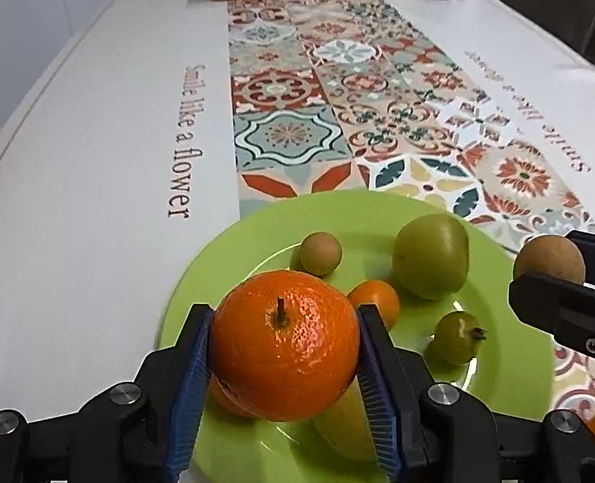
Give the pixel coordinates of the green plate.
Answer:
(233, 277)

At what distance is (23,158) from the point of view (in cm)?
37.7

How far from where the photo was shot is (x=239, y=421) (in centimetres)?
19.6

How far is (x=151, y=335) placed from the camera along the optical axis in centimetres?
24.4

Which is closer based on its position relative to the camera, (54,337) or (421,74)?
(54,337)

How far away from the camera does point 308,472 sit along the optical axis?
0.18m

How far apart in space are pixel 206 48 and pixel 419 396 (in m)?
0.57

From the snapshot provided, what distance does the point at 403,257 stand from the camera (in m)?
0.23

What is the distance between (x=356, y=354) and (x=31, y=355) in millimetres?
230

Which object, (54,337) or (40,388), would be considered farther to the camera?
(54,337)

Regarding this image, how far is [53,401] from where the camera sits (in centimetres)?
21.0

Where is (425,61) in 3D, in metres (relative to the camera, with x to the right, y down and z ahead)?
(0.172, -0.235, 0.502)

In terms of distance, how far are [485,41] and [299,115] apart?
38.9cm

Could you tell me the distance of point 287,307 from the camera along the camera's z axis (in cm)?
9.8

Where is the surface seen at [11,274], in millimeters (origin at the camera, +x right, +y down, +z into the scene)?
(-222, 30, 273)

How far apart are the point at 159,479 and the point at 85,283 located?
241 millimetres

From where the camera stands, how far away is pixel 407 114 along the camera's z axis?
1.337ft

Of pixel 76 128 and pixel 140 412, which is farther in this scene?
pixel 76 128
